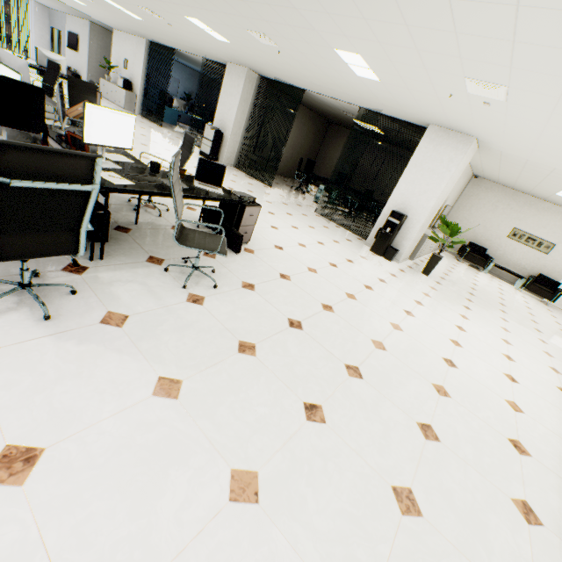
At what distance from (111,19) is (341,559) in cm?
1652

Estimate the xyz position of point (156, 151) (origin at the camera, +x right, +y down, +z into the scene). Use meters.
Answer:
(-3.50, -3.65, 7.93)

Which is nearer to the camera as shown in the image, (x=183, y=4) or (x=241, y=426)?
(x=241, y=426)

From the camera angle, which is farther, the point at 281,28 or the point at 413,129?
the point at 413,129

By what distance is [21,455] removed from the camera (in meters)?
1.28

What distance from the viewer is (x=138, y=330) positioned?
7.07ft

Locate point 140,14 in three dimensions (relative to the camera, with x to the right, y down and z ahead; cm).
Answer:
(-388, -733, 773)

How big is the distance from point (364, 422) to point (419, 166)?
6.22 metres

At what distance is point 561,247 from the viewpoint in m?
9.85

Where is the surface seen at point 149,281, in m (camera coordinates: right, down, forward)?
(-1.27, 0.00, 2.73)

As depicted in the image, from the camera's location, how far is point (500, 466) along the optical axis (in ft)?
7.63

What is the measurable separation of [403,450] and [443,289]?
5.36 meters

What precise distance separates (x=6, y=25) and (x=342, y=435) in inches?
3750

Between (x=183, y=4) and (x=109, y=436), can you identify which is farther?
(x=183, y=4)

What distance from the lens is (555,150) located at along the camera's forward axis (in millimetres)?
4574

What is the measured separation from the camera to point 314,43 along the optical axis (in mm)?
4387

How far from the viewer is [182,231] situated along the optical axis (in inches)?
113

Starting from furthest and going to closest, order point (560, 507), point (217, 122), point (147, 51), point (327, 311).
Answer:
point (147, 51)
point (217, 122)
point (327, 311)
point (560, 507)

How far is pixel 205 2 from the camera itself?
4637 mm

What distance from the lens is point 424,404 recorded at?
2656mm

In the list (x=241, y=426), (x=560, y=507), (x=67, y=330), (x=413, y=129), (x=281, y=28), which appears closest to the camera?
(x=241, y=426)

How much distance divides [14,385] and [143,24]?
11.8 m

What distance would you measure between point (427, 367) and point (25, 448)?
348cm
